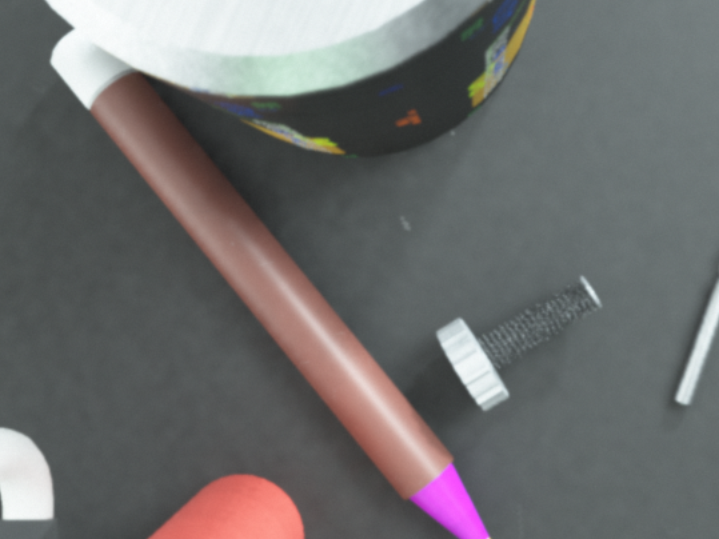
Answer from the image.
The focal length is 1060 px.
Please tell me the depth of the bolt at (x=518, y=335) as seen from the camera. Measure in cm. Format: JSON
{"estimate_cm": 21.7}
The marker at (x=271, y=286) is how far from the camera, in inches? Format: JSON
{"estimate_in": 8.7}
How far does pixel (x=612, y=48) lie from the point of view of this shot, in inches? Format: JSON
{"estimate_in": 8.9}
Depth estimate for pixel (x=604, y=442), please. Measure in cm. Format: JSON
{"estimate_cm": 22.8}
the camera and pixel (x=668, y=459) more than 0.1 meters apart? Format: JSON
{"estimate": true}
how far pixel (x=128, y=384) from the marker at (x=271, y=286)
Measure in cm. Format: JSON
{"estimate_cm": 4.4}
